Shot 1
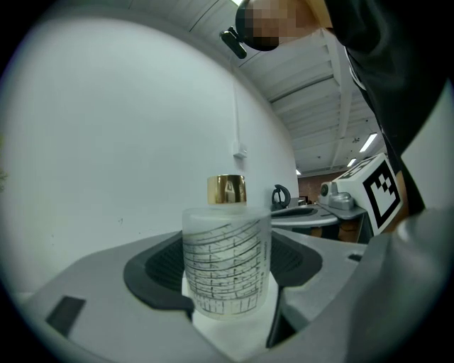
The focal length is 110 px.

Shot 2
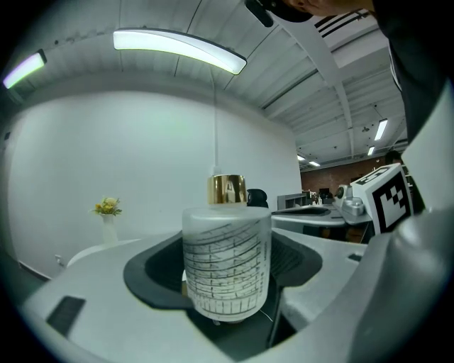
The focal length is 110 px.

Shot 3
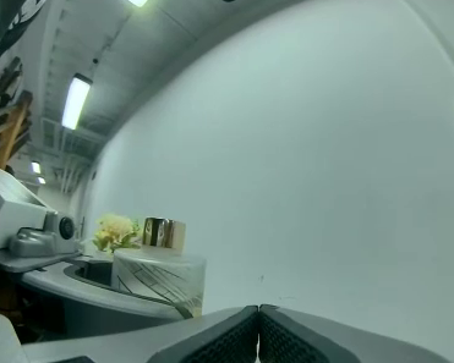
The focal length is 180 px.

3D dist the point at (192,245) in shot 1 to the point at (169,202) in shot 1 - 13.2 inches.
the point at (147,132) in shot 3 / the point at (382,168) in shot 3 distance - 53.9 inches.
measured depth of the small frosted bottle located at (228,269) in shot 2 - 2.2 inches.
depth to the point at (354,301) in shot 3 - 10.4 inches.
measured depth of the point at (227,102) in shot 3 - 29.0 inches.
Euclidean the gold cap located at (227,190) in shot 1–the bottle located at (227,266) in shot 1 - 2.0 inches.
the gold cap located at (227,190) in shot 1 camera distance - 2.9 inches.
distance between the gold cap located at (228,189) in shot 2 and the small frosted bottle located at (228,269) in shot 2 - 2.1 inches.
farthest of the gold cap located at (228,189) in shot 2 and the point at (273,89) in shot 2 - The point at (273,89) in shot 2.
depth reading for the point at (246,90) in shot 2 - 53.1 inches.
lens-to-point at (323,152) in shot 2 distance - 121.1 inches.
